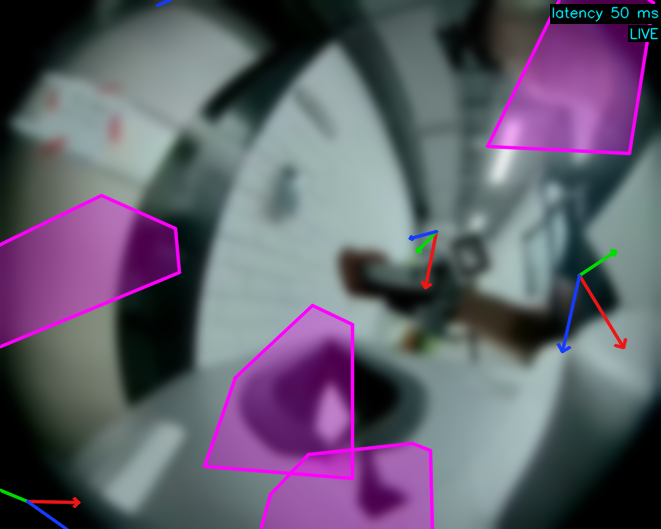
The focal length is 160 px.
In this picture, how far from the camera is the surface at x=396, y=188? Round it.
I'd say 183 cm.
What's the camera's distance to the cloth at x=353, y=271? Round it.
The cloth at x=353, y=271 sits about 23 cm away.
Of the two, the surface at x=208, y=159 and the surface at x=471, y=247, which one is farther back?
My answer is the surface at x=208, y=159.
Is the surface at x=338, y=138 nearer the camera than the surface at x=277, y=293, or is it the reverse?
The surface at x=277, y=293, I think.
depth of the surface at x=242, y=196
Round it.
Roughly 33 cm from the viewpoint.
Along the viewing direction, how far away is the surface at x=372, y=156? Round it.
110 cm from the camera.
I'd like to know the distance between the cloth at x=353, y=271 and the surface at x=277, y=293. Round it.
Estimated: 29 cm.
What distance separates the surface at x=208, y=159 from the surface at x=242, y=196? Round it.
About 12 cm.
